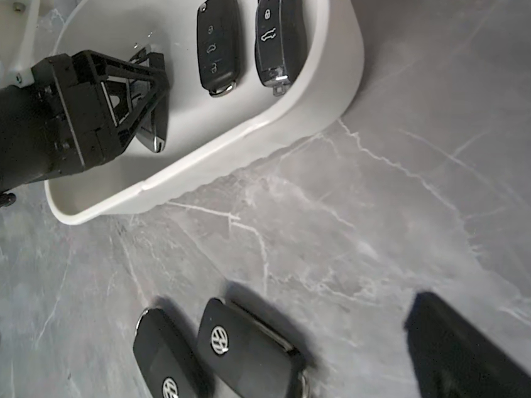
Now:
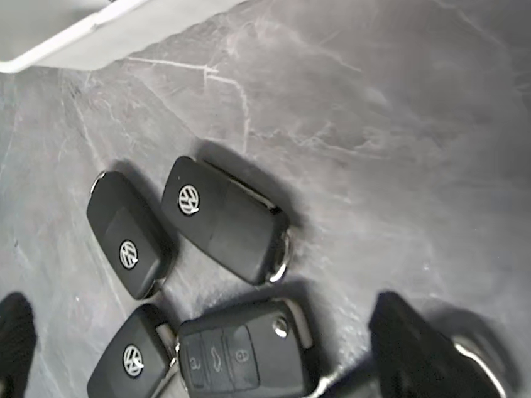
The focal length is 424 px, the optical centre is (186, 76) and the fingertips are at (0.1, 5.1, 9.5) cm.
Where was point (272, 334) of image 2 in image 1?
out of view
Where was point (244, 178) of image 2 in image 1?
[266, 319]
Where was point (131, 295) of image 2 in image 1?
out of view
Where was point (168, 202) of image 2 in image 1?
[202, 341]
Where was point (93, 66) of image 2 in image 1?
[138, 211]
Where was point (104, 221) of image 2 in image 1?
[148, 358]
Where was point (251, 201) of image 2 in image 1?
[271, 343]
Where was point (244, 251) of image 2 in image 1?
[268, 392]
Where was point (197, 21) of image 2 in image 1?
[221, 175]
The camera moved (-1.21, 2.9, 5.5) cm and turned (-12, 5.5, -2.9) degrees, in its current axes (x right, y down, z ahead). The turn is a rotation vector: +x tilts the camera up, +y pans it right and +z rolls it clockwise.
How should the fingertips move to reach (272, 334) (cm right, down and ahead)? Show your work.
Same point in image 1: out of view, so can't triangulate
Depth ~ 16.5 cm
Right of the camera ~ 3.3 cm
Down from the camera ~ 9.4 cm
From the fingertips = (right, down, depth) - fingertips = (3.3, 9.4, 16.5) - (0.1, 5.1, 9.5) = (3.2, 4.3, 7.0) cm
Between the fingers? no
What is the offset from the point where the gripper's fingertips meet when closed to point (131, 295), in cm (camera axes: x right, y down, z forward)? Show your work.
Same point in image 1: out of view, so can't triangulate
Depth ~ 21.5 cm
Right of the camera ~ -2.8 cm
Down from the camera ~ 10.4 cm
From the fingertips = (right, down, depth) - fingertips = (-2.8, 10.4, 21.5) - (0.1, 5.1, 9.5) = (-2.9, 5.3, 12.0) cm
Between the fingers? no
